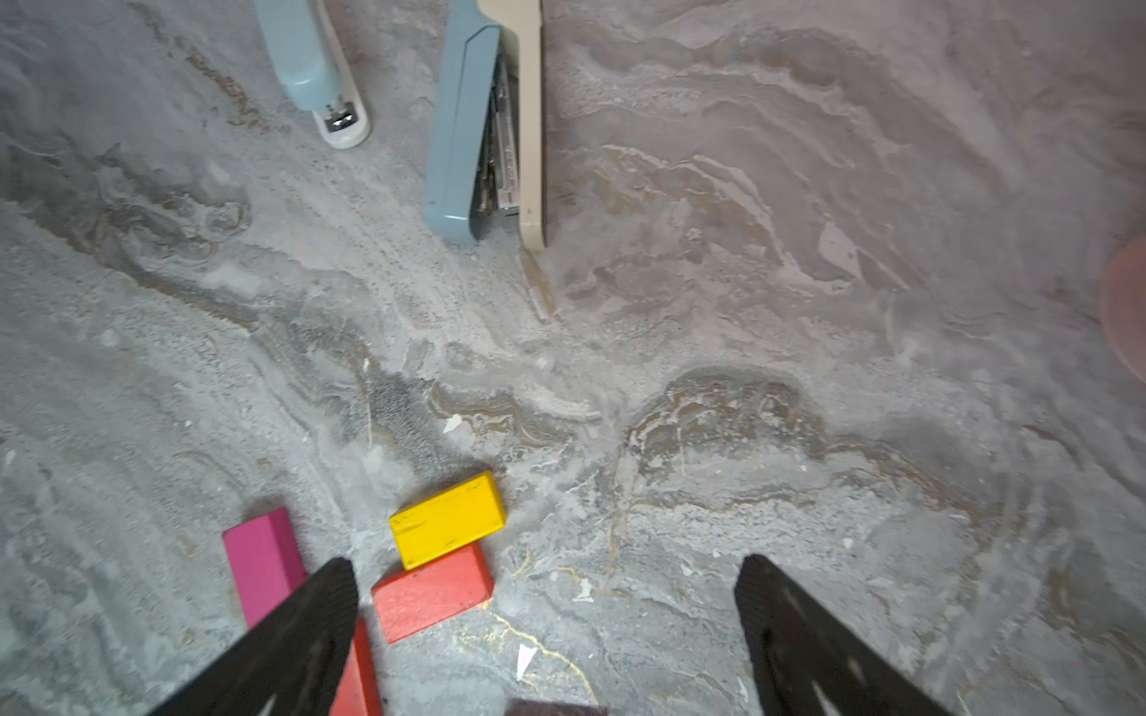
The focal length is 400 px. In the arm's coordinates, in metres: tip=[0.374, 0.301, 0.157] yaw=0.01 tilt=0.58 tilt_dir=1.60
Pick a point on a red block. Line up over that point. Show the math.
Red block: at (431, 592)
Where the gripper would land: (556, 477)
Error right in the image ≈ -0.067 m
Error up in the image ≈ -0.055 m
Image right, in the arm's axes = (cos(yaw), sin(yaw)) = (cos(0.01), sin(0.01)) = (1.000, 0.010)
Image up, in the arm's axes = (-sin(yaw), cos(yaw)) = (-0.010, 1.000)
Move = error right × image right + error up × image up = -0.067 × (1.000, 0.010) + (-0.055) × (-0.010, 1.000) = (-0.066, -0.056) m
New position = tip + move = (0.374, 0.301) + (-0.066, -0.056) = (0.308, 0.245) m
Length of the move = √((-0.066)² + (-0.056)²) = 0.087 m
Already lined up (within 0.02 m)? 0.087 ≥ 0.02, so no
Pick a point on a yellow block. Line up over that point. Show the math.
Yellow block: at (459, 515)
Where the gripper would land: (556, 477)
Error right in the image ≈ -0.052 m
Error up in the image ≈ -0.017 m
Image right, in the arm's axes = (cos(yaw), sin(yaw)) = (cos(0.01), sin(0.01)) = (1.000, 0.010)
Image up, in the arm's axes = (-sin(yaw), cos(yaw)) = (-0.010, 1.000)
Move = error right × image right + error up × image up = -0.052 × (1.000, 0.010) + (-0.017) × (-0.010, 1.000) = (-0.052, -0.018) m
New position = tip + move = (0.374, 0.301) + (-0.052, -0.018) = (0.322, 0.283) m
Length of the move = √((-0.052)² + (-0.018)²) = 0.055 m
Already lined up (within 0.02 m)? 0.055 ≥ 0.02, so no
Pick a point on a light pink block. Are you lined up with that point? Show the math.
Light pink block: at (260, 545)
Where the gripper would land: (556, 477)
Error right in the image ≈ -0.161 m
Error up in the image ≈ -0.033 m
Image right, in the arm's axes = (cos(yaw), sin(yaw)) = (cos(0.01), sin(0.01)) = (1.000, 0.010)
Image up, in the arm's axes = (-sin(yaw), cos(yaw)) = (-0.010, 1.000)
Move = error right × image right + error up × image up = -0.161 × (1.000, 0.010) + (-0.033) × (-0.010, 1.000) = (-0.161, -0.035) m
New position = tip + move = (0.374, 0.301) + (-0.161, -0.035) = (0.213, 0.266) m
Length of the move = √((-0.161)² + (-0.035)²) = 0.165 m
Lined up (within 0.02 m)? 0.165 ≥ 0.02, so no
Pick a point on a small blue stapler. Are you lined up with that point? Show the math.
Small blue stapler: at (483, 170)
Where the gripper would land: (556, 477)
Error right in the image ≈ -0.040 m
Error up in the image ≈ 0.158 m
Image right, in the arm's axes = (cos(yaw), sin(yaw)) = (cos(0.01), sin(0.01)) = (1.000, 0.010)
Image up, in the arm's axes = (-sin(yaw), cos(yaw)) = (-0.010, 1.000)
Move = error right × image right + error up × image up = -0.040 × (1.000, 0.010) + 0.158 × (-0.010, 1.000) = (-0.042, 0.158) m
New position = tip + move = (0.374, 0.301) + (-0.042, 0.158) = (0.332, 0.459) m
Length of the move = √((-0.042)² + 0.158²) = 0.163 m
Lined up (within 0.02 m)? 0.163 ≥ 0.02, so no
